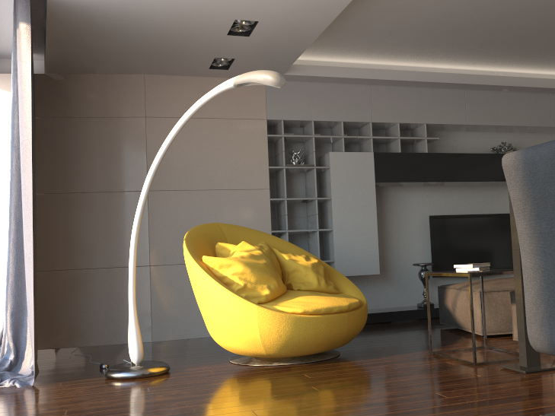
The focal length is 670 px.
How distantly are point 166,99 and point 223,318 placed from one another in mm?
2931

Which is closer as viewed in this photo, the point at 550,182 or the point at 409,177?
the point at 550,182

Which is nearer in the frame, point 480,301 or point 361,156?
point 480,301

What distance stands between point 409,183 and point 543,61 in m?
1.96

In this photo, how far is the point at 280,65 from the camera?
628 centimetres

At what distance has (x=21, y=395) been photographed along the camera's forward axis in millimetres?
3977

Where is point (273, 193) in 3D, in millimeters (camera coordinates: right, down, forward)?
(-35, -151, 7053)

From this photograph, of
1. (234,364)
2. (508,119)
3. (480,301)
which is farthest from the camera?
(508,119)

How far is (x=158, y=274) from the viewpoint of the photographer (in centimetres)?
635

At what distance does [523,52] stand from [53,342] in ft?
17.4

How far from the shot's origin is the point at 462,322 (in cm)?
546

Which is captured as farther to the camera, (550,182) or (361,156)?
(361,156)

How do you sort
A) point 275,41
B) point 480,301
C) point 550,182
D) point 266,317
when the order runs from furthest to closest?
point 275,41, point 480,301, point 266,317, point 550,182

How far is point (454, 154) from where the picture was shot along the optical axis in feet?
23.7

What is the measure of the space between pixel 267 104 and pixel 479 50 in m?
2.18

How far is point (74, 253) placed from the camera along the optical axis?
20.6ft

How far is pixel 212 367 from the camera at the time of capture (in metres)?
4.53

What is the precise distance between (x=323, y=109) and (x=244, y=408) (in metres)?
4.20

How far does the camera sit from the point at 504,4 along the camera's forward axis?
5306 mm

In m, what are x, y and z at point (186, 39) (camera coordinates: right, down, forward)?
(-0.73, -1.35, 5.51)

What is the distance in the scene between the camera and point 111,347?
6.02 metres

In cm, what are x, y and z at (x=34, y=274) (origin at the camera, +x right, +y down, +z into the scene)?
(-158, 44, 459)

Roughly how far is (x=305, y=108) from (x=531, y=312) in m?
5.22
